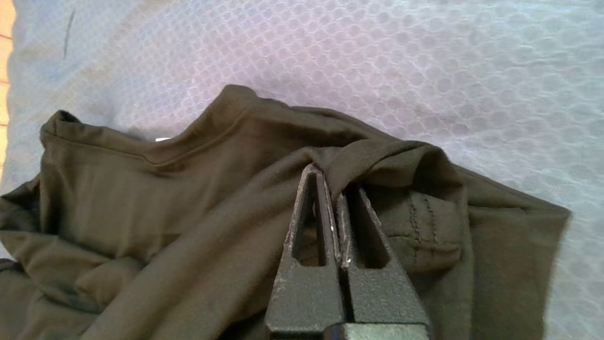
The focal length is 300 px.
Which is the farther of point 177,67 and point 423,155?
point 177,67

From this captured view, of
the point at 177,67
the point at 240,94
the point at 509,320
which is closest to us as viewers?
the point at 509,320

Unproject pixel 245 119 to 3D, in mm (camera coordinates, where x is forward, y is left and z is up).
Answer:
(163, 31, 27)

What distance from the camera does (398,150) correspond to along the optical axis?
0.383 ft

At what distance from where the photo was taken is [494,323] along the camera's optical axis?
0.375ft

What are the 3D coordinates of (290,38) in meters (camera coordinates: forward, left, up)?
(0.184, 0.008, 0.080)

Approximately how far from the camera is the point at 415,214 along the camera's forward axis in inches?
4.71

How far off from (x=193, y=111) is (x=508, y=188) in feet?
0.632

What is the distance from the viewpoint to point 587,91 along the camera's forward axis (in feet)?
0.401

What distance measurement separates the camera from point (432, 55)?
0.149 meters

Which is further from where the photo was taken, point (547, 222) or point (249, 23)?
point (249, 23)

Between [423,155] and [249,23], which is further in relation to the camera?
[249,23]

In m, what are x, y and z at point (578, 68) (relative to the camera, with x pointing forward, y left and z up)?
(0.124, -0.114, 0.042)

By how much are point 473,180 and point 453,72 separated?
5.5cm

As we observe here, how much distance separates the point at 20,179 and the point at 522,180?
0.455 metres

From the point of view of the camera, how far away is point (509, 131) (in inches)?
5.24

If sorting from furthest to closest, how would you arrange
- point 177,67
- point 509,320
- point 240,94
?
point 177,67
point 240,94
point 509,320

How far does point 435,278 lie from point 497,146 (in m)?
0.065

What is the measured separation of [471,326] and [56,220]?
0.957 feet

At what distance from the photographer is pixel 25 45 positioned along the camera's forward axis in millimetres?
340

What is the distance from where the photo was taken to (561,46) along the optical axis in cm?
12.7

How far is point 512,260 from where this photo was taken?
11.4 centimetres

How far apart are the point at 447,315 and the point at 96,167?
237 millimetres
